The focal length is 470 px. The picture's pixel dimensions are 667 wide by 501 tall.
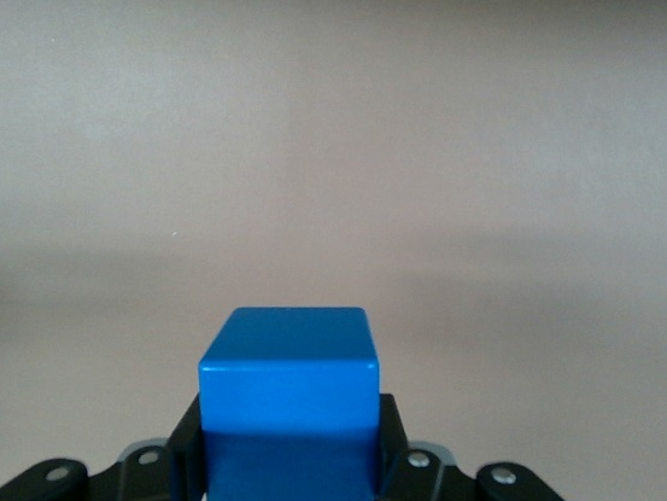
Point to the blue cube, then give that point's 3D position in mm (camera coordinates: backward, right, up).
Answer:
(290,423), at (-125, -12, -46)

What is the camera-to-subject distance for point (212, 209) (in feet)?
1.538

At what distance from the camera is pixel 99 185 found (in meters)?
0.464

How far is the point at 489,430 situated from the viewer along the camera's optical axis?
1.702 feet

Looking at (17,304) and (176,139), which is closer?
(176,139)

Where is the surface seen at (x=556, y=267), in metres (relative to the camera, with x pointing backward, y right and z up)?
(-0.482, 0.230, -0.017)

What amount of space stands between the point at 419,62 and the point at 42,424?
22.00 inches

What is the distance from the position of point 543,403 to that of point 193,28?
529mm

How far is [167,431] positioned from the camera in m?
0.519

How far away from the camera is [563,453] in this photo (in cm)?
52.5

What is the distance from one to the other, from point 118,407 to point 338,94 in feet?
1.345

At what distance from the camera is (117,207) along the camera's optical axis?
1.537 ft

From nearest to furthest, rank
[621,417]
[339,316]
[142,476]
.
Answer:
[142,476], [339,316], [621,417]

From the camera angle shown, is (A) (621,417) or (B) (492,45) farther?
(A) (621,417)

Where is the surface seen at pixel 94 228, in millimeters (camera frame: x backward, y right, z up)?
(-473, -244, 22)

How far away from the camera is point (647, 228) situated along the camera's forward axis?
0.474 metres

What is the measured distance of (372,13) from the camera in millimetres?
432

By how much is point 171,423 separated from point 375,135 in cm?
38.1
